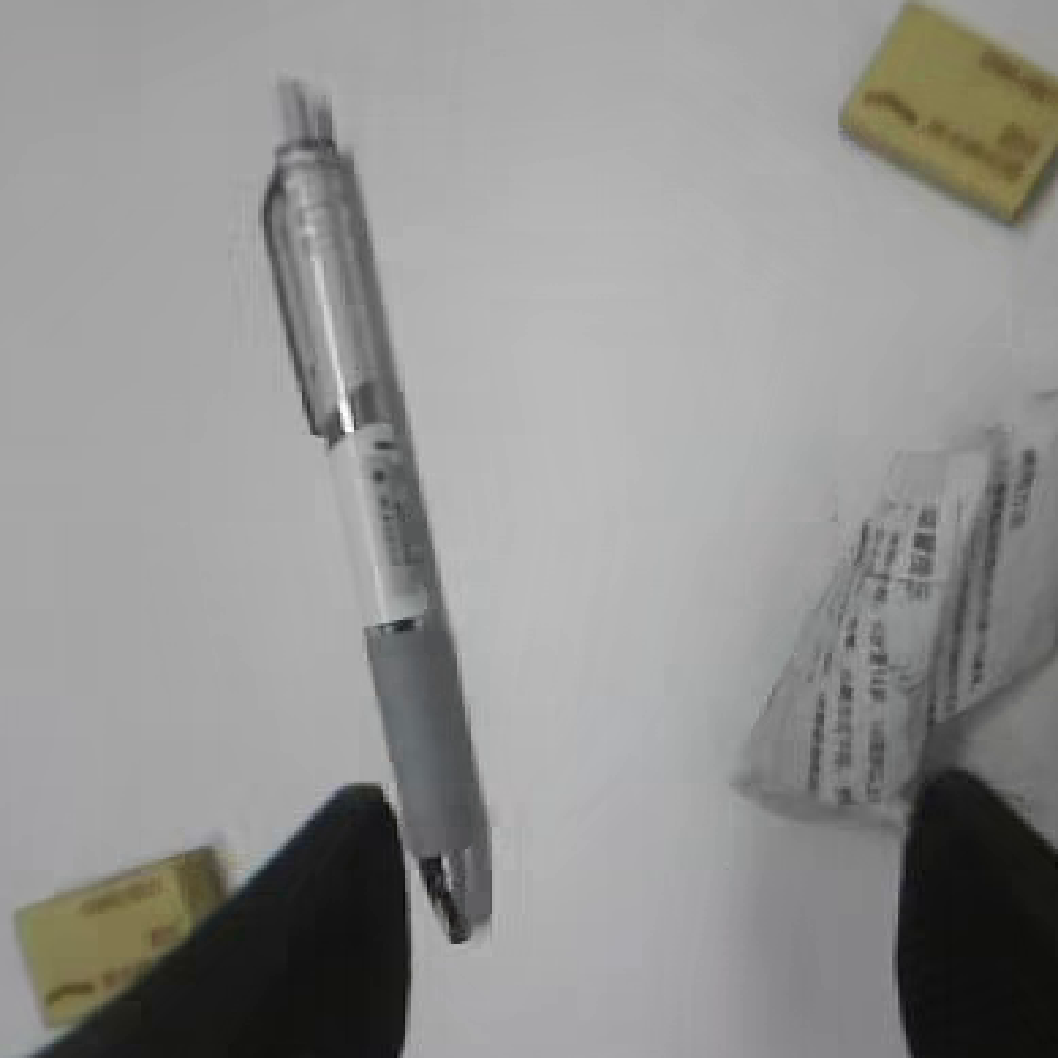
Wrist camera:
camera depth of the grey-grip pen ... 223 mm.
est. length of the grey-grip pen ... 149 mm.
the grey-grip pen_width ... 14 mm.
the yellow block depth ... 206 mm.
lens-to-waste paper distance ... 179 mm.
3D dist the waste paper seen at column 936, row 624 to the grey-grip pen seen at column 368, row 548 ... 97 mm.
